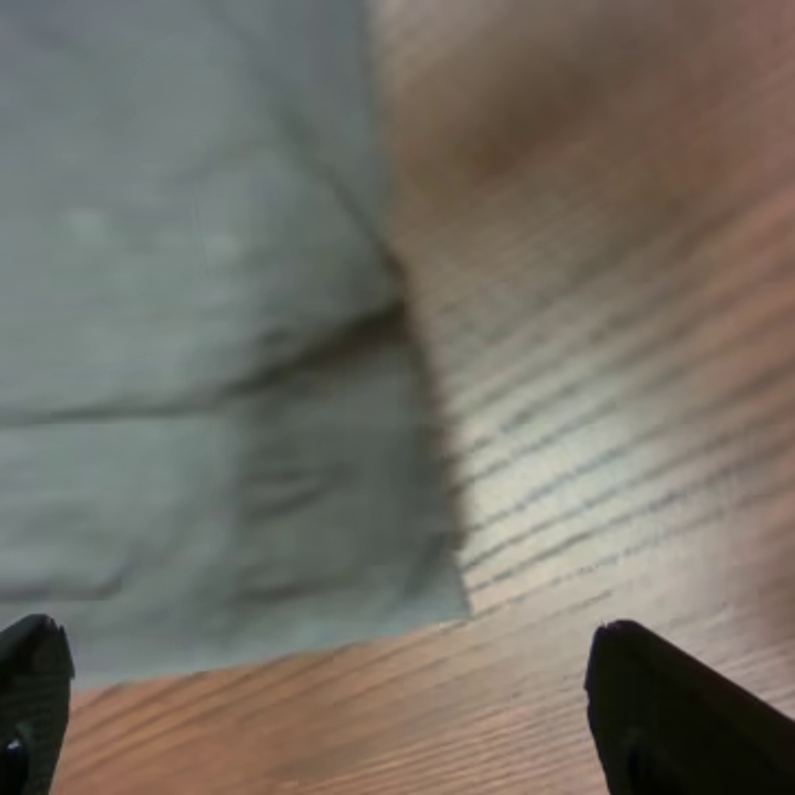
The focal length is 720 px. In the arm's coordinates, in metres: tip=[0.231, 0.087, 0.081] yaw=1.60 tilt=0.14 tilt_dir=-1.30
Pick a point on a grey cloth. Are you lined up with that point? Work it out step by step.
Grey cloth: at (27, 385)
Going straight down, the gripper lands at: (380, 375)
Offset right in the image ≈ -0.094 m
Offset up in the image ≈ -0.009 m
Image right, in the arm's axes = (cos(yaw), sin(yaw)) = (cos(1.60), sin(1.60)) = (-0.029, 1.000)
Image up, in the arm's axes = (-sin(yaw), cos(yaw)) = (-1.000, -0.029)
Move = offset right * image right + offset up * image up = -0.094 * (-0.029, 1.000) + (-0.009) * (-1.000, -0.029) = (0.012, -0.094) m
Target = tip + move = (0.231, 0.087) + (0.012, -0.094) = (0.243, -0.007) m
Distance to move = sqrt(0.012^2 + (-0.094)^2) = 0.095 m
Lined up (within 0.02 m)? 0.095 >= 0.02, so no
